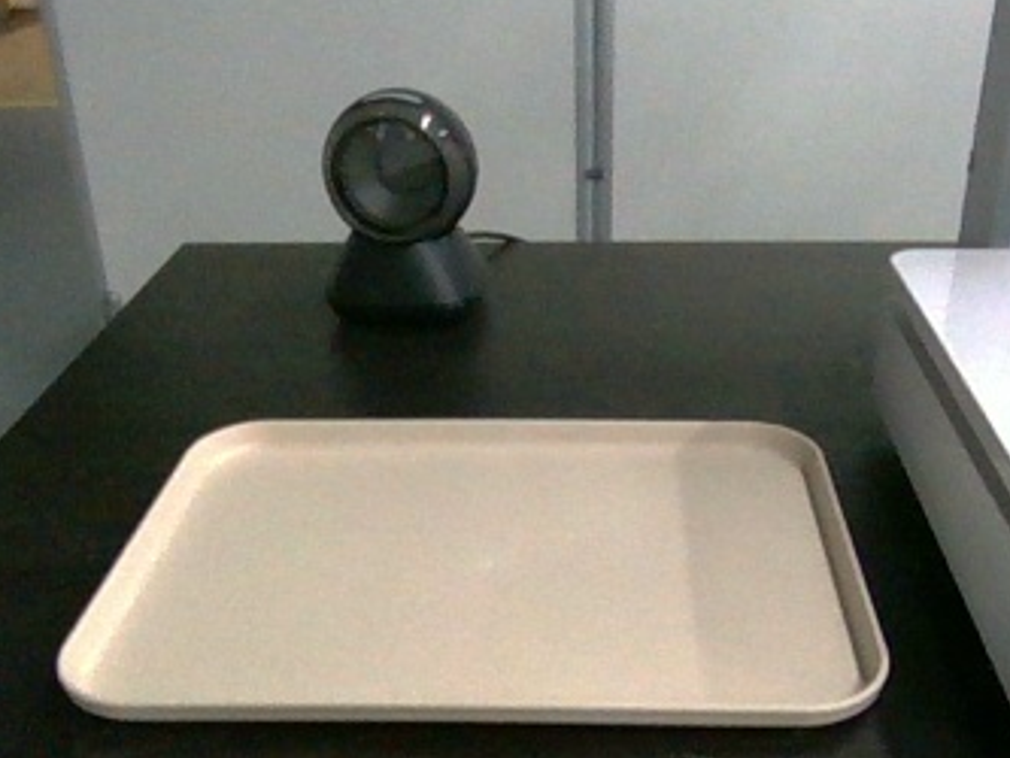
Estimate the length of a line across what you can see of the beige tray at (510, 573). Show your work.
Real size ≈ 30.1 cm
Opposite edges: (110, 573), (859, 573)
Size in the image = 859 − 110 = 749 px
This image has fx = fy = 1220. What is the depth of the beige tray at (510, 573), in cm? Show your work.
Depth = focal length × real size / size in the image = 1220 × 30.1 / 749 = 49.0 cm
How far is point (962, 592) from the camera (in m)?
0.457
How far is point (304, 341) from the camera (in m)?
0.724
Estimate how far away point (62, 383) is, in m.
0.678
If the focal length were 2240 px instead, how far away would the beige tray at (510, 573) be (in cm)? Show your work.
Depth = focal length × real size / size in the image = 2240 × 30.1 / 749 = 90.0 cm
